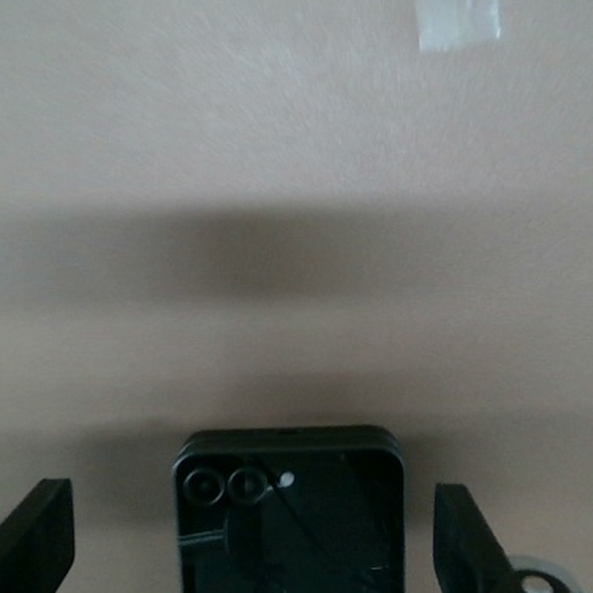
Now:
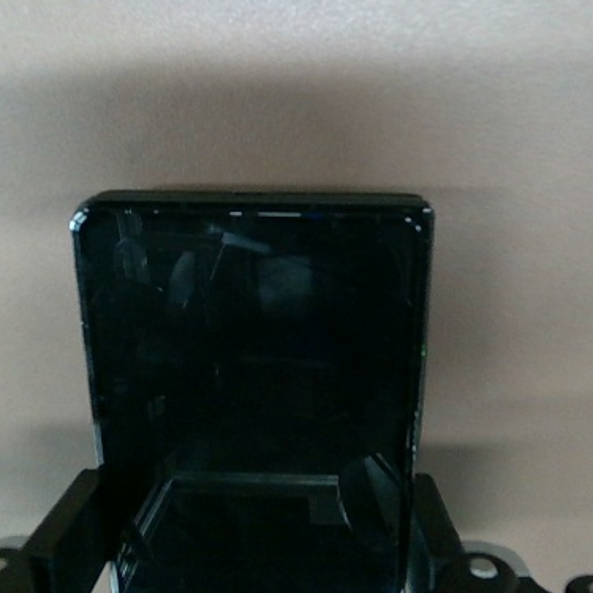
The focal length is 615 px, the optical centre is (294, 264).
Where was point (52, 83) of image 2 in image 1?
out of view
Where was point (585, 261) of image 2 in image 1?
[50, 373]
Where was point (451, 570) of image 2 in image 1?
on the gripper
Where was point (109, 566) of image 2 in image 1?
moved
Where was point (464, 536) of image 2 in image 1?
on the gripper
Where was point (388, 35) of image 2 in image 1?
out of view
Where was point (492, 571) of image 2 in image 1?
on the gripper
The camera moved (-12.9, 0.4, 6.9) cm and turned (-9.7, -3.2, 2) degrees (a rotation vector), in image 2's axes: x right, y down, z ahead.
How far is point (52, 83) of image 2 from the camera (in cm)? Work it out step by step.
In image 1: out of view, so can't triangulate
Depth by eye ~ 12.4 cm
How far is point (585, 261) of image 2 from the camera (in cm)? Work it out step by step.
In image 1: (50, 373)
Lens distortion: small
Corrected for the turn = (50, 373) rotated by (9.7, 3.2, -2) degrees = (95, 274)
Parallax in x = 95 - 585 = -490 px
Pixels from centre = 95 - 294 = -199 px
Depth = (focal length * move right - pixels from centre * move ahead) / parallax = (615 * (-12.9) - (-199) * 6.9) / (-490) = (-7933.5 - (-1373.1)) / (-490) = -6560.4 / (-490) = 13.4 cm
